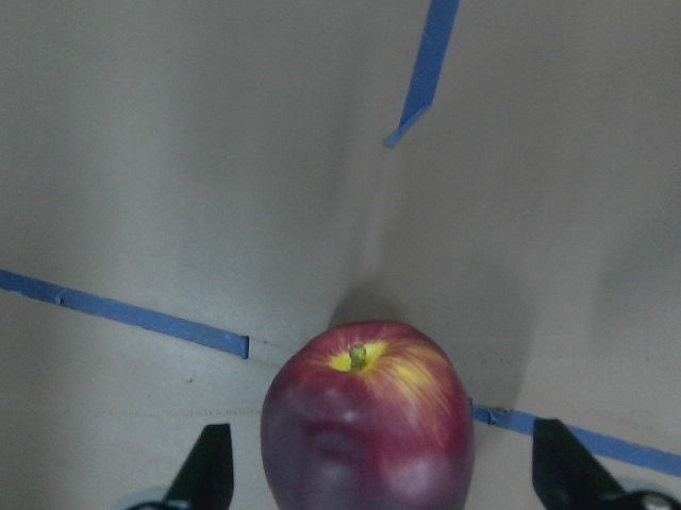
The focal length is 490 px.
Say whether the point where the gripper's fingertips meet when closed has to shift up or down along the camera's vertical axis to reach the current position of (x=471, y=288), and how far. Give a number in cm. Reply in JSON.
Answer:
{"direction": "up", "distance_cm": 4.4}

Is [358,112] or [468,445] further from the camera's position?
[358,112]

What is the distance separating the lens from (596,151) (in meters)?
0.180

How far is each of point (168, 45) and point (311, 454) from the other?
160 millimetres

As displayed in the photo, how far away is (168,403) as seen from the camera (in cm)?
23.2

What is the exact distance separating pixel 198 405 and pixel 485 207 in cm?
15.6

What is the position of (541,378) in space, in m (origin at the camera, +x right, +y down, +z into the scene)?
(0.081, 0.051, 0.203)

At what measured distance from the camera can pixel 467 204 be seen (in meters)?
0.191

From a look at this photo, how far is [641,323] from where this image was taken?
0.192 meters

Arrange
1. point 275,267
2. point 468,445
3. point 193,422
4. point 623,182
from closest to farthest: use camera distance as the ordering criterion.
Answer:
point 468,445 → point 623,182 → point 275,267 → point 193,422

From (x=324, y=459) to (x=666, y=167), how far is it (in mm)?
157

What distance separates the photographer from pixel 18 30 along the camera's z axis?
0.201 meters

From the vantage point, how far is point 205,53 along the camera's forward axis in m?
0.192

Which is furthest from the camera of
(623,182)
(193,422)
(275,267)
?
(193,422)

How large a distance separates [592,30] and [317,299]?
142mm

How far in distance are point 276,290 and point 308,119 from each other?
7.2 centimetres

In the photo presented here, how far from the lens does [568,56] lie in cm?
17.4

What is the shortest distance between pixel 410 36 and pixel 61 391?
0.225 metres

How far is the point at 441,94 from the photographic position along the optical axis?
18.3 centimetres

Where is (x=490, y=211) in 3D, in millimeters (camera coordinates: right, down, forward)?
(57, -17, 190)

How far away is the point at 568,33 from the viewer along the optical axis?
172mm

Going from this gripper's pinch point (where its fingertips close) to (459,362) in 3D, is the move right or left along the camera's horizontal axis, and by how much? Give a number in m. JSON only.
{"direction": "right", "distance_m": 0.037}

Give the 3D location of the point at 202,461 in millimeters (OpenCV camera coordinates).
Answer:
(-35, 51, 122)

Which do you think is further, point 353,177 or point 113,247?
point 113,247

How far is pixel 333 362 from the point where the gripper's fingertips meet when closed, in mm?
27

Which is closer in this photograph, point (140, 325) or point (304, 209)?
point (304, 209)

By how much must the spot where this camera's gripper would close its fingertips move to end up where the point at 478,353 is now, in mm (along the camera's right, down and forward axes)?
(44, -17, 44)
